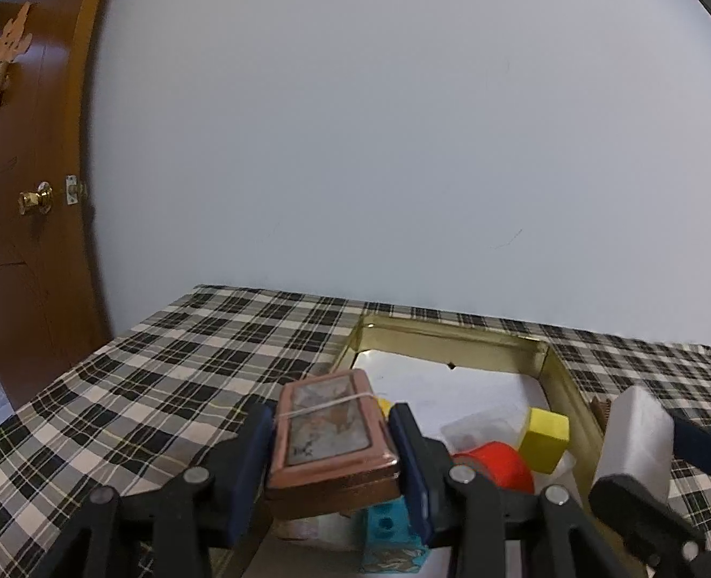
**Please give distance of point x=440, y=458 from point x=306, y=490. Answer in m. Round it. Tell me briefly.**
Around 0.04 meters, point to point.

**please estimate depth for point x=355, y=288
Answer in m. Round it. Tell me briefly.**
Roughly 0.49 meters from the viewpoint.

**Which of these two is further from the camera: point x=471, y=480, point x=120, y=479? Tell me briefly.**
Point x=120, y=479 is more distant.

**Point x=404, y=555: less than 0.07 meters from camera? Return a boolean.**
false

